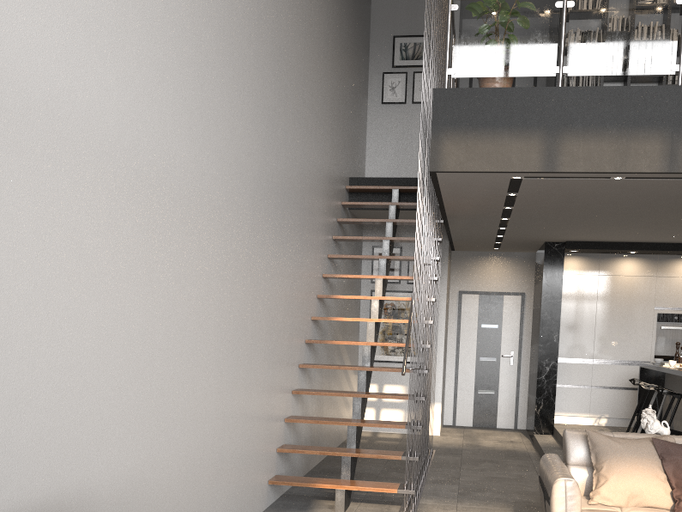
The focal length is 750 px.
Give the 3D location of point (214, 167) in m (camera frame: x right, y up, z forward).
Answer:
(-0.75, 0.51, 4.65)

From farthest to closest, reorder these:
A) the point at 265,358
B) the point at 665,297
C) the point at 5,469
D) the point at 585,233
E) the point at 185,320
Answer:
the point at 665,297 > the point at 585,233 > the point at 265,358 > the point at 185,320 > the point at 5,469

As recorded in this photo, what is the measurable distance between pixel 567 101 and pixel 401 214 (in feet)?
13.2

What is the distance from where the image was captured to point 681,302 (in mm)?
9857

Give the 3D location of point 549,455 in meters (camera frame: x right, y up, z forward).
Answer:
(1.47, -1.38, 5.10)

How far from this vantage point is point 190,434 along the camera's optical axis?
13.7 ft

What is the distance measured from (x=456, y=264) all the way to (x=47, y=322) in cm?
911

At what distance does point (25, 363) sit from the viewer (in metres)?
2.66

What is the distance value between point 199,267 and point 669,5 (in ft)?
12.7

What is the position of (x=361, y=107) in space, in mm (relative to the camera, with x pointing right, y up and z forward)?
(269, 1861, 10187)

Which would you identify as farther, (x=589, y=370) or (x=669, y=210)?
(x=589, y=370)

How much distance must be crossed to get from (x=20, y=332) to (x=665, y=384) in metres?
8.10

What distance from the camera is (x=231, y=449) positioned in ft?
16.1

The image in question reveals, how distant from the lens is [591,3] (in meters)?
5.81

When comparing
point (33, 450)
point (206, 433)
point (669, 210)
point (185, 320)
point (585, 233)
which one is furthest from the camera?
point (585, 233)

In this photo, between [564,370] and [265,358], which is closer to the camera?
[265,358]

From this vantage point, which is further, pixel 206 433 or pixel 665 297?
pixel 665 297

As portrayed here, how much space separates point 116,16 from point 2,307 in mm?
1487

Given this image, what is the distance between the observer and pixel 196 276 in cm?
432

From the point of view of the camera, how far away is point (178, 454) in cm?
400

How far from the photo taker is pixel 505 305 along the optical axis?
11.3m

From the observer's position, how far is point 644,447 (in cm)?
474

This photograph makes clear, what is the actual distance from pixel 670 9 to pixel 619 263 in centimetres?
489
